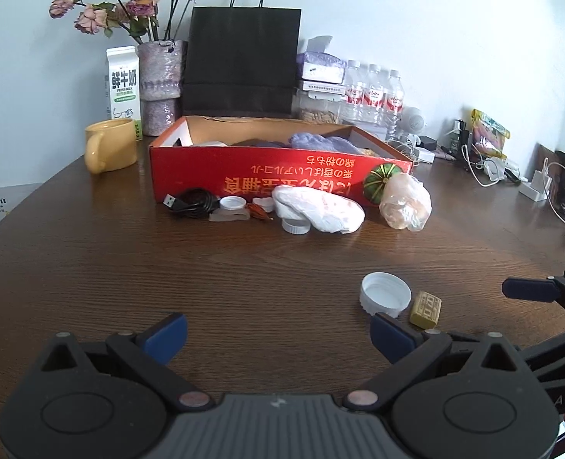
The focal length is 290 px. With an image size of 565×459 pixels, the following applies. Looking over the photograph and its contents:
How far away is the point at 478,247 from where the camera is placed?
1.039 ft

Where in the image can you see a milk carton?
(122,84)

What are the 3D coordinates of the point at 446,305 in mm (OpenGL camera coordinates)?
(146, -66, -218)

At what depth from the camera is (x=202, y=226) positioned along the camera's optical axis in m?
0.290

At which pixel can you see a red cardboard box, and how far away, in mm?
(281, 172), 327 mm

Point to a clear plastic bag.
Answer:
[406,205]

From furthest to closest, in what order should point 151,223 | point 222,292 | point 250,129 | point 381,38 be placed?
point 381,38 → point 250,129 → point 151,223 → point 222,292

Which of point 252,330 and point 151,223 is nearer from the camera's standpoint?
point 252,330

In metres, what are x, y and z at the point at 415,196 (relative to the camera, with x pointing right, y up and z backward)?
(0.152, 0.039, -0.303)

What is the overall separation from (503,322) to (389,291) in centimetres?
13.0

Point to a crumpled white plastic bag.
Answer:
(320, 210)

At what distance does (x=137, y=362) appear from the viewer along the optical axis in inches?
2.76

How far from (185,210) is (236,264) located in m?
0.097

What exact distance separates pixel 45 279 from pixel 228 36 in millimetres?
600

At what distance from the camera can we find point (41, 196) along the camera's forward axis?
327 millimetres

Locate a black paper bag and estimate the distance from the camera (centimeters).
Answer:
(243, 61), 56.7 centimeters

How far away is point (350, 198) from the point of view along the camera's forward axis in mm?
359

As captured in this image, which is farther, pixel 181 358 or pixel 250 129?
pixel 250 129

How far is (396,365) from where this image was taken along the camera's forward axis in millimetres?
71

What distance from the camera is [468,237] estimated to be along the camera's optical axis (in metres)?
0.336

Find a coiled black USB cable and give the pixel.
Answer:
(191, 203)

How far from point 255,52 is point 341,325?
0.601 metres

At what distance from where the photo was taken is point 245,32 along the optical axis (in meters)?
0.535
